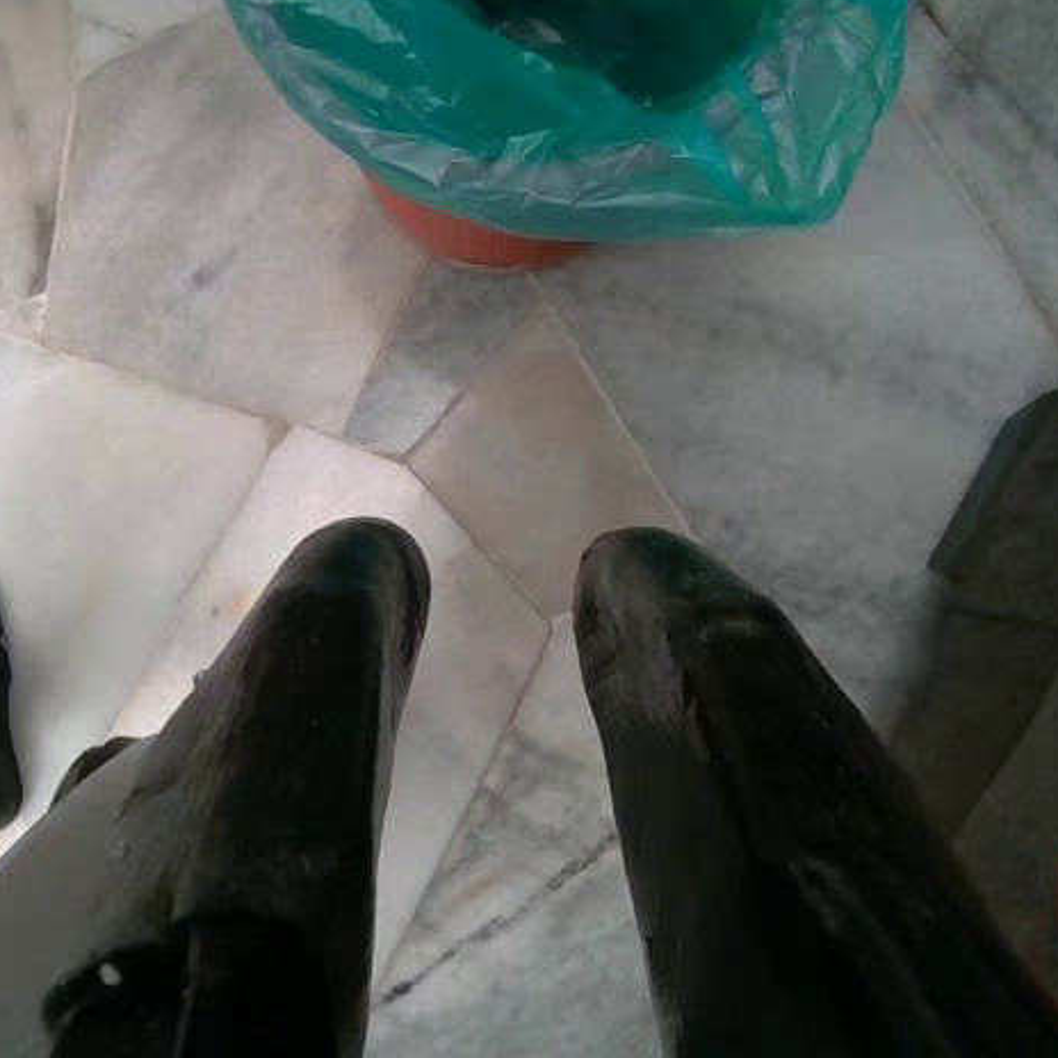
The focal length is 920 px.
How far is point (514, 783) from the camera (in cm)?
63.3
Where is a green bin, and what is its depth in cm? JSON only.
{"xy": [573, 76], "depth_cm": 35.7}
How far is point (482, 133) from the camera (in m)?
0.352
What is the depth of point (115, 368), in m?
0.639
